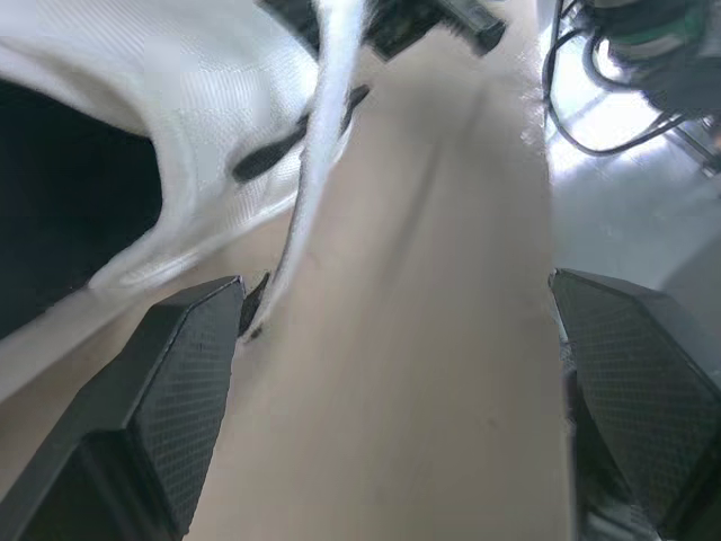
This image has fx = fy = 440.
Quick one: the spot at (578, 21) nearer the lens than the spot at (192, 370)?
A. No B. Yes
A
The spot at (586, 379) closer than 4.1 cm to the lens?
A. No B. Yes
A
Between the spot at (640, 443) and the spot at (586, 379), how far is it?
1.8 cm
